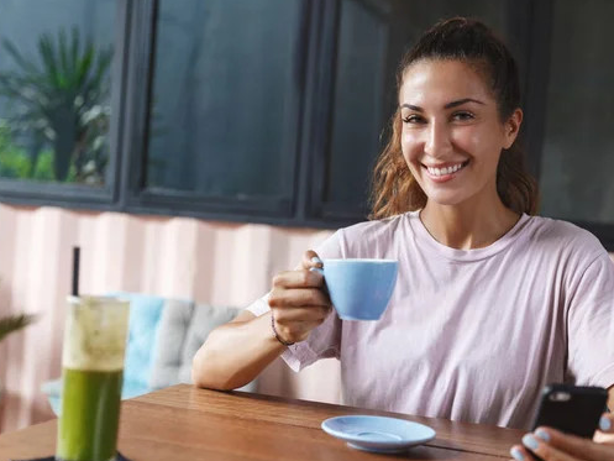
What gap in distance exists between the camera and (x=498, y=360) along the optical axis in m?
1.59

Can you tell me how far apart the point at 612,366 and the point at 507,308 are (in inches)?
9.1

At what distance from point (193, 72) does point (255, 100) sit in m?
0.29

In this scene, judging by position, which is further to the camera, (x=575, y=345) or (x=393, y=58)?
(x=393, y=58)

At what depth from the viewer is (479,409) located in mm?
1580

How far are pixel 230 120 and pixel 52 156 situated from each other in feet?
2.66

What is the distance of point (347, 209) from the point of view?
302 cm

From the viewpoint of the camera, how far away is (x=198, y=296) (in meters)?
3.25

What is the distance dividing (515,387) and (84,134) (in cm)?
240

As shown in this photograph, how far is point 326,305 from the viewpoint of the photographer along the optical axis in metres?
1.31

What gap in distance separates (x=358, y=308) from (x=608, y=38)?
1.96m

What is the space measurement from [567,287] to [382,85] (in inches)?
61.2

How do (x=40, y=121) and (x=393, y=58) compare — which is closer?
(x=393, y=58)

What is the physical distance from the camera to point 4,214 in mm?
3544

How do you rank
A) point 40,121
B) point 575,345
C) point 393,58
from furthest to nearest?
point 40,121 → point 393,58 → point 575,345

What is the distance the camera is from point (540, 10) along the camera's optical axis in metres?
2.82

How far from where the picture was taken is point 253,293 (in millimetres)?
3155

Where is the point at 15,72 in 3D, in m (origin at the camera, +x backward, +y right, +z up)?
(-3.58, -1.24, 0.67)

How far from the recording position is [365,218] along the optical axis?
9.80 ft

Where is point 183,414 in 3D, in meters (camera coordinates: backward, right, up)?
(-1.32, -0.19, -0.29)

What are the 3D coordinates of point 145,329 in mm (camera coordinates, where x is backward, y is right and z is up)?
(-3113, -595, -363)

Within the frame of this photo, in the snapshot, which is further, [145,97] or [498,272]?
[145,97]

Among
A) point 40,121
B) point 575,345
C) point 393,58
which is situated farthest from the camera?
point 40,121
